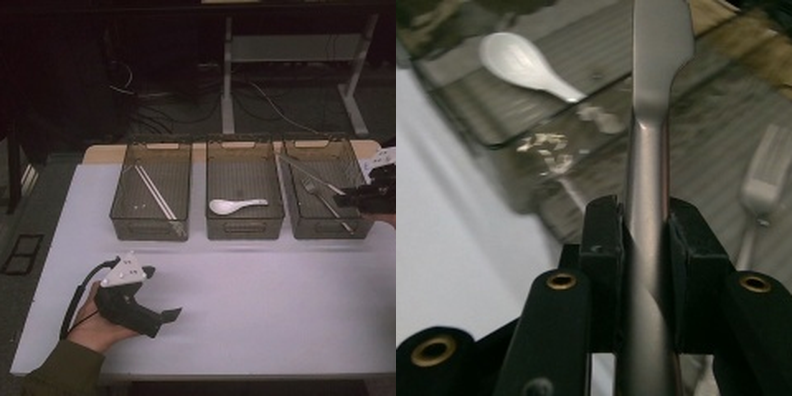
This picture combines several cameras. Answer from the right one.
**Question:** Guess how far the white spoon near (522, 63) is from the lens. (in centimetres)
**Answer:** It's roughly 30.1 centimetres from the lens.

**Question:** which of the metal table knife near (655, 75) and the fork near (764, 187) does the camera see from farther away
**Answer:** the fork

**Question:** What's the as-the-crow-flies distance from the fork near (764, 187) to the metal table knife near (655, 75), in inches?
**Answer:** Straight line: 5.7 inches.

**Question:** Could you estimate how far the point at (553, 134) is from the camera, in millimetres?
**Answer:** Looks like 199 millimetres.

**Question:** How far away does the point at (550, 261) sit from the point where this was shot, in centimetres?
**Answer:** It's 23.0 centimetres away.

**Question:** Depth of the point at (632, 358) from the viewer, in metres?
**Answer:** The depth is 0.077 metres.

